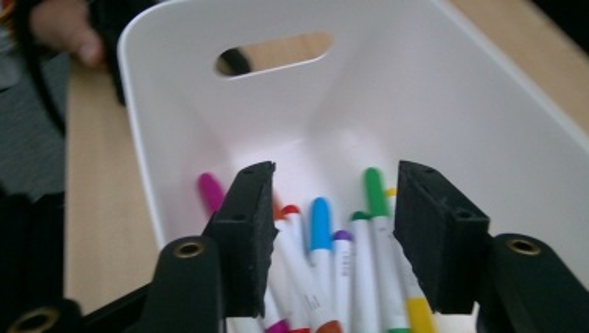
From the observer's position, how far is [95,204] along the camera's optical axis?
27.2 cm

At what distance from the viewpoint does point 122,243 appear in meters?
0.258

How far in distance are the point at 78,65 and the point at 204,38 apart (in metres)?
0.218

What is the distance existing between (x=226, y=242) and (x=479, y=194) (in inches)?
7.93

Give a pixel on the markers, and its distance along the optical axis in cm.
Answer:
(345, 265), 24.1 cm

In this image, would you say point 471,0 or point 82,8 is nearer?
point 82,8

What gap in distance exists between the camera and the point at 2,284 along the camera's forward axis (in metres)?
0.290

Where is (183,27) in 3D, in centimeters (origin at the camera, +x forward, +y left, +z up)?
(18.8, 6.0, 7.6)

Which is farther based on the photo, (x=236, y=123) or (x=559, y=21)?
(x=559, y=21)

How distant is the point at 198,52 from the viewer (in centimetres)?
20.5

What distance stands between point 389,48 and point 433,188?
7.38 inches

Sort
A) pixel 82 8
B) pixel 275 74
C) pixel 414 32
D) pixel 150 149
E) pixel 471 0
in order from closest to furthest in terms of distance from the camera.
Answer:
pixel 150 149 < pixel 414 32 < pixel 275 74 < pixel 82 8 < pixel 471 0

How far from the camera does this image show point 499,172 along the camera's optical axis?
0.659 ft

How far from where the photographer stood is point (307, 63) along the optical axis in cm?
24.8

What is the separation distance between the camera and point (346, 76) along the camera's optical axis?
0.887ft

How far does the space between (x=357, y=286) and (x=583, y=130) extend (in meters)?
0.321

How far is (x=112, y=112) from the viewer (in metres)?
0.318

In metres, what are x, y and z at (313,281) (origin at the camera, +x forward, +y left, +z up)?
(0.232, -0.013, -0.078)
